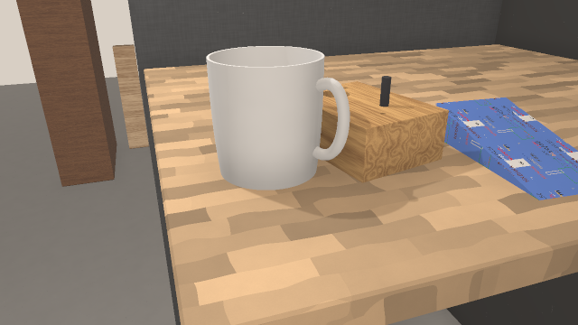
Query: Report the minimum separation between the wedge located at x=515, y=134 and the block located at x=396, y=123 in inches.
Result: 1 inch
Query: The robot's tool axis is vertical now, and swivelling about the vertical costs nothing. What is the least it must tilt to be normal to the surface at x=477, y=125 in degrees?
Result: 13°
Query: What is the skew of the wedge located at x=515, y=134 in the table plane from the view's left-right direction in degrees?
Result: 75°
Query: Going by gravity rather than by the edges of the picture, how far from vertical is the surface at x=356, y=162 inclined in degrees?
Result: 0°
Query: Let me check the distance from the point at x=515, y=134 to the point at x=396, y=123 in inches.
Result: 6 inches
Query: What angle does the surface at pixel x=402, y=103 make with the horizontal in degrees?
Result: 0°
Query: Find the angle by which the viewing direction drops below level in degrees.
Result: 24°
